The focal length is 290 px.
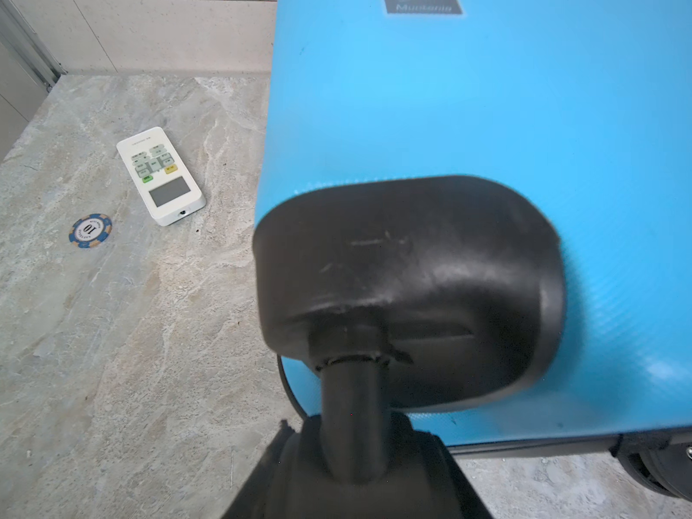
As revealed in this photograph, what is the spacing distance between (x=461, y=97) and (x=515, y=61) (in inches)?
1.17

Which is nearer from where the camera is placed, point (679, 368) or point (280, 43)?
point (679, 368)

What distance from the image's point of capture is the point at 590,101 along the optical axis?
0.097 metres

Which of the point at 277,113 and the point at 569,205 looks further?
the point at 277,113

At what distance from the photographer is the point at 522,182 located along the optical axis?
0.082 m

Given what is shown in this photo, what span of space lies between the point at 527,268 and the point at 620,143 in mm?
60

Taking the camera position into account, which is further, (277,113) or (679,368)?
(277,113)

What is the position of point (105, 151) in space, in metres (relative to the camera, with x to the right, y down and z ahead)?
(-0.298, -0.124, 0.378)

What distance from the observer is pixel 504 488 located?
207mm

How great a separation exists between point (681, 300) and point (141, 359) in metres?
0.329

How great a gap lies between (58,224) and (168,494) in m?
0.291

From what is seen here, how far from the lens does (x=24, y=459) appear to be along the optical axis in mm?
221

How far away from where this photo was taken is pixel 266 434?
227mm

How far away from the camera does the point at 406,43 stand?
4.46 inches

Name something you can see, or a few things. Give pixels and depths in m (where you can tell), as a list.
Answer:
- blue poker chip (89, 230): 0.318 m
- corner housing (406, 278)
- white remote control (159, 175): 0.336 m

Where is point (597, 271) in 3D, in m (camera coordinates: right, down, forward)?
(0.063, 0.003, 0.071)

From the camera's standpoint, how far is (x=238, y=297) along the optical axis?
28.3 cm

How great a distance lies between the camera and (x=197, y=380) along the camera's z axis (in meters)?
0.247
